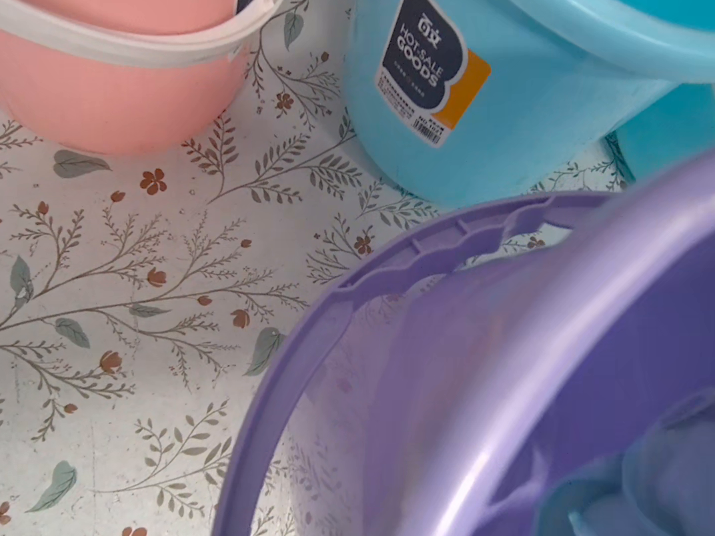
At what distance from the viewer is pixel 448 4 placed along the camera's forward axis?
19.5 centimetres

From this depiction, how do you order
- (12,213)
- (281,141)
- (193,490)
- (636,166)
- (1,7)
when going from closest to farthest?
(1,7) → (193,490) → (12,213) → (281,141) → (636,166)

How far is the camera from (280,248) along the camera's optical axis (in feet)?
0.97

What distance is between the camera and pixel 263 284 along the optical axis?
286 mm

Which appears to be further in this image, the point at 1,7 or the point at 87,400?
the point at 87,400

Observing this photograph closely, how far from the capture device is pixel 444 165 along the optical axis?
27.3 centimetres

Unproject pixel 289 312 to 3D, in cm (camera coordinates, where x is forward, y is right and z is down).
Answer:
(28.5, -4.4, 2.7)

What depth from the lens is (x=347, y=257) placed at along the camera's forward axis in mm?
307

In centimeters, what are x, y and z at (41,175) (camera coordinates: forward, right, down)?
(27.1, -19.3, -5.3)

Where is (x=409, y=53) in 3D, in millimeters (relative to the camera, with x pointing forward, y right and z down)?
(228, 24, -96)

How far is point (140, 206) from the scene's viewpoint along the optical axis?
28.1cm

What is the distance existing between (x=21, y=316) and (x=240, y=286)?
123mm

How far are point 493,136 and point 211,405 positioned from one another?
20.8cm

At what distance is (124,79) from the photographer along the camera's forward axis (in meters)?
0.21

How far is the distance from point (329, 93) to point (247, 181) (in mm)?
92

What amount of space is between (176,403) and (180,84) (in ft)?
0.53

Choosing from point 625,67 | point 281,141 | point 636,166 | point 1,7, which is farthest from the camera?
point 636,166

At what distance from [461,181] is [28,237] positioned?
0.26m

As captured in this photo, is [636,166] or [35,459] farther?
[636,166]

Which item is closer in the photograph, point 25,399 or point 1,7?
point 1,7

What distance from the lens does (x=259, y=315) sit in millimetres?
279

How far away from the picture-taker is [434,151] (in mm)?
266

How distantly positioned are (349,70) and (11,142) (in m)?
0.21
